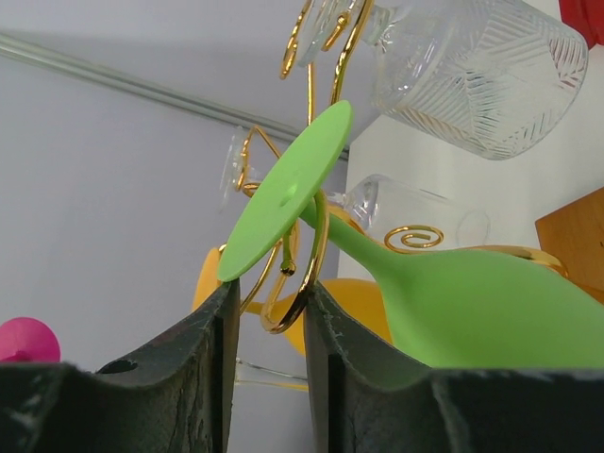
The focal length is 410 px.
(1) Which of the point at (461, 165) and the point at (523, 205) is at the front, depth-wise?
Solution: The point at (523, 205).
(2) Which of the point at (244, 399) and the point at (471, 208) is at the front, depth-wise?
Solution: The point at (471, 208).
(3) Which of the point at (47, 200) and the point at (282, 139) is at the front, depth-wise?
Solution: The point at (47, 200).
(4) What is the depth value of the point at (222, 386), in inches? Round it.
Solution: 4 in.
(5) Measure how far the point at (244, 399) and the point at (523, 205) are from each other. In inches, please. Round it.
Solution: 25 in.
